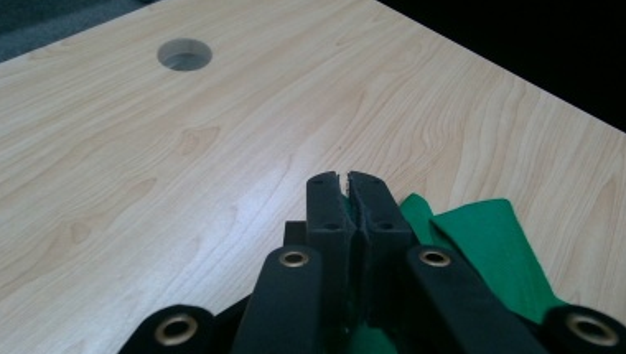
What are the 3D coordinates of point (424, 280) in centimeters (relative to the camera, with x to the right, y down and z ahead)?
(2.0, 1.9, 6.4)

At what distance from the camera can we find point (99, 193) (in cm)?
23.7

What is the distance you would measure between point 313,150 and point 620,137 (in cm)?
33.3

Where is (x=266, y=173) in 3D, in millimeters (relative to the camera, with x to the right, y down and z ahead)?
(-36, -2, 270)

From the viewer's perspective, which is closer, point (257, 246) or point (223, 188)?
point (257, 246)

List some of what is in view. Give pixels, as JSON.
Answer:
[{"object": "green cloth", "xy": [493, 239]}]

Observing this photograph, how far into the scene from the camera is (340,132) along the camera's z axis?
1.014 ft

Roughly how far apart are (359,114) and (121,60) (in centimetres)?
21.9

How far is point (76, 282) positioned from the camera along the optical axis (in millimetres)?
202

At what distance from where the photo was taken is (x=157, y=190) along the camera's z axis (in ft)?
0.808

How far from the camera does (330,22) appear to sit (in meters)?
0.407

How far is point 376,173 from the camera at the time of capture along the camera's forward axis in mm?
289

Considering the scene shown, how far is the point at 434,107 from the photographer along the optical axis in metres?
0.351

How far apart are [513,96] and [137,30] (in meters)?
0.390

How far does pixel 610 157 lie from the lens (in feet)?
1.166

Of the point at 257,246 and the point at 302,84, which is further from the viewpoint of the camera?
the point at 302,84

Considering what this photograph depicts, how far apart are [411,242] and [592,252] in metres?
0.286

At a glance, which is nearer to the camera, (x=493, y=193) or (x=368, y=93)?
(x=493, y=193)
